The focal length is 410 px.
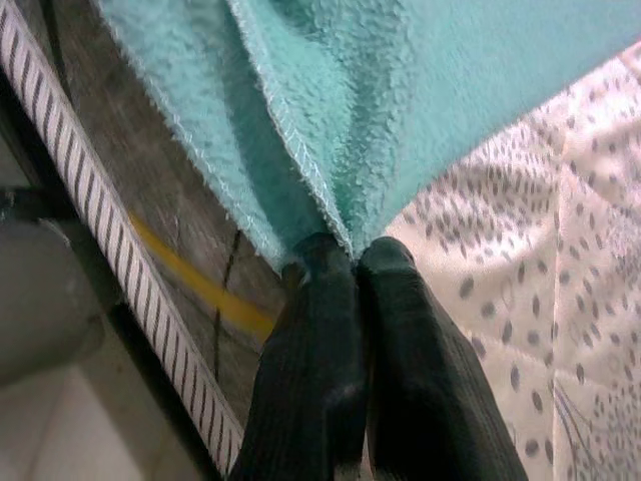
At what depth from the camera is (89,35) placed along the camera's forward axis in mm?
105

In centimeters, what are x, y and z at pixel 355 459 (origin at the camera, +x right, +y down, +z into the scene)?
(0.5, 3.3, 6.2)

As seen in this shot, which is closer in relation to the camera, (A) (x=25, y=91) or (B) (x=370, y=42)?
(B) (x=370, y=42)

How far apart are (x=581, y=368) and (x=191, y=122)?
0.587 ft

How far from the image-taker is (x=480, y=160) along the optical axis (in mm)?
148

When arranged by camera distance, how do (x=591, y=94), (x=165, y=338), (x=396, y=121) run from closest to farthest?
(x=396, y=121), (x=165, y=338), (x=591, y=94)

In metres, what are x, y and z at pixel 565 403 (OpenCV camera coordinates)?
(0.097, 0.065, 0.162)

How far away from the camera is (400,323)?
6.4 cm

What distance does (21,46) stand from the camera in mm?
129

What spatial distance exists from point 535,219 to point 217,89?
13.9 cm

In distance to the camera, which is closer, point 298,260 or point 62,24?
point 298,260

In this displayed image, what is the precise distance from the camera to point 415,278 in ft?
0.24

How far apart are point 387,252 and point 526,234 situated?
0.355 feet

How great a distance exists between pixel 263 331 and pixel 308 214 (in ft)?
0.13

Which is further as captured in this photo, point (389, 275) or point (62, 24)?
point (62, 24)

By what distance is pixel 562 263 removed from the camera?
17.7cm

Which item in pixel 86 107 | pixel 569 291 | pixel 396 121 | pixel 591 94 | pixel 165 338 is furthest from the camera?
pixel 591 94

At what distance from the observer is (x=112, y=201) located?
0.13 meters

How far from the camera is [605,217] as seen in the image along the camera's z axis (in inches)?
8.03

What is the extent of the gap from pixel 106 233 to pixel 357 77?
0.10 meters

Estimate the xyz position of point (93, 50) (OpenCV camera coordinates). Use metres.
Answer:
(-0.059, -0.049, 0.107)

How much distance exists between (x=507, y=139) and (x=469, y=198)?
0.04m

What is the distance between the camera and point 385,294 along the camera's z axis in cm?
7.0
